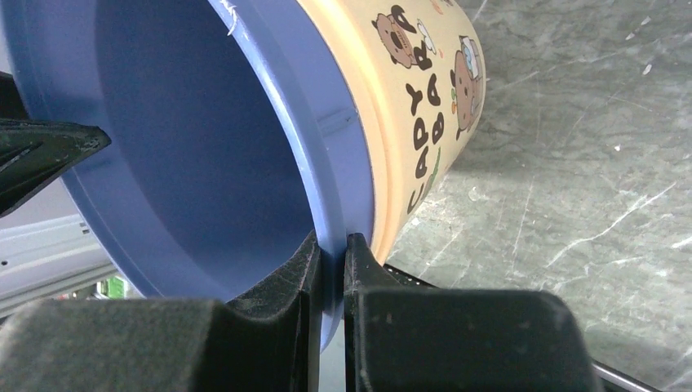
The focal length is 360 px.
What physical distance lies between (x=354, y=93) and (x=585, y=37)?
0.976 ft

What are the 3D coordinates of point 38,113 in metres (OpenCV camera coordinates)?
(-0.201, -0.052, 0.224)

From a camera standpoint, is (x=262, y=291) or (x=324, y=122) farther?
(x=324, y=122)

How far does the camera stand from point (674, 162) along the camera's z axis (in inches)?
11.76

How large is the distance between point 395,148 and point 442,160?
8.0 centimetres

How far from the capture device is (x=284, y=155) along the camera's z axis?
0.267m

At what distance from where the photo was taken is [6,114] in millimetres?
217

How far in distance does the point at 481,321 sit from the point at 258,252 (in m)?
0.233

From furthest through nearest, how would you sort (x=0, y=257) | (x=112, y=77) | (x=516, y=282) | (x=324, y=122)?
(x=0, y=257)
(x=516, y=282)
(x=112, y=77)
(x=324, y=122)

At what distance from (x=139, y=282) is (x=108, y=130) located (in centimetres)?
11.0

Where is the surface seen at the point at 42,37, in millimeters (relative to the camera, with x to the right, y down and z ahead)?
(-184, -93, 208)

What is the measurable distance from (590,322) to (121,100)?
18.27 inches

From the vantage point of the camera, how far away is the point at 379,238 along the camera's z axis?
0.156 meters

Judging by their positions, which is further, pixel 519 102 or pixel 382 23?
pixel 519 102

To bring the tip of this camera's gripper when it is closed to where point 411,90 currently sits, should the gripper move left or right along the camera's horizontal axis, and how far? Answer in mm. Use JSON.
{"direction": "right", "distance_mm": 32}

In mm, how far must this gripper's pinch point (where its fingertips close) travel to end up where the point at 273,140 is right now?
141

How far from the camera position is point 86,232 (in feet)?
1.679

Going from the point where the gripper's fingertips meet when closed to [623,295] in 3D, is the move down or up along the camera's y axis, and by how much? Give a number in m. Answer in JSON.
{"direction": "down", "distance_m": 0.079}

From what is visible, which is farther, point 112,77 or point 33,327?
point 112,77

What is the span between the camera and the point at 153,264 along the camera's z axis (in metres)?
0.253

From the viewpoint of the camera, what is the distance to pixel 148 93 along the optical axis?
24.8 cm

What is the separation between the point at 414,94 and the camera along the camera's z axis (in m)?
0.158

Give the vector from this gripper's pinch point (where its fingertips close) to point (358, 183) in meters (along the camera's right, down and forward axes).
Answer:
(0.008, -0.023, -0.014)

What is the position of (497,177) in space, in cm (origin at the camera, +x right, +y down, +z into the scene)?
(15.6, -1.8, 38.0)

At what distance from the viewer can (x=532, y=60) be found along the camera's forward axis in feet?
1.118

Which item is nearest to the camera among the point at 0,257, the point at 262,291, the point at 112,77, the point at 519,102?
the point at 262,291

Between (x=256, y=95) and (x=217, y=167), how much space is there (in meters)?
0.062
